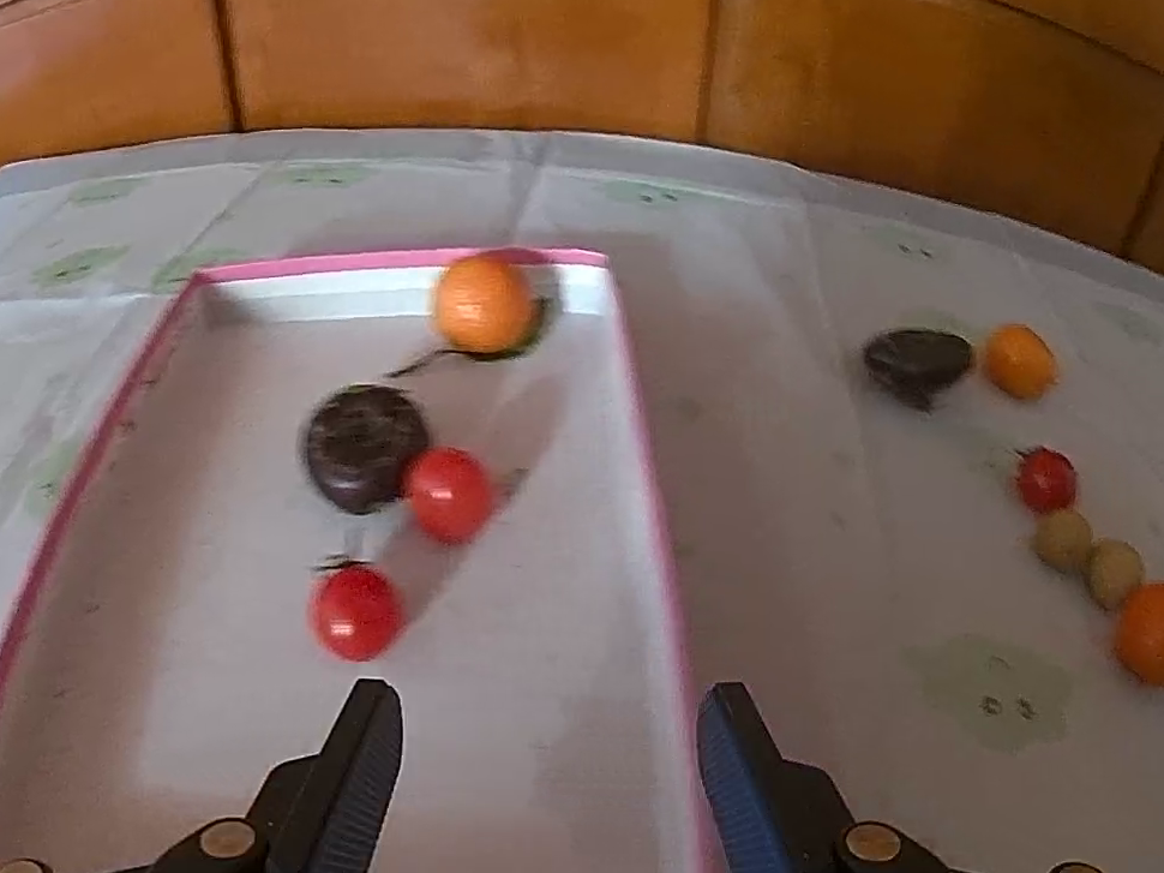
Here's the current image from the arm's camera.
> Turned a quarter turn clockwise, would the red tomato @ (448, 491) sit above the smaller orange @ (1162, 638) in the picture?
yes
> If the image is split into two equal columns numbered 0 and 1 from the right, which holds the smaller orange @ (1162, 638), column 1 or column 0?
column 0
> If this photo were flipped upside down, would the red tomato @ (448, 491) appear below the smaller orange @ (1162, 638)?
yes
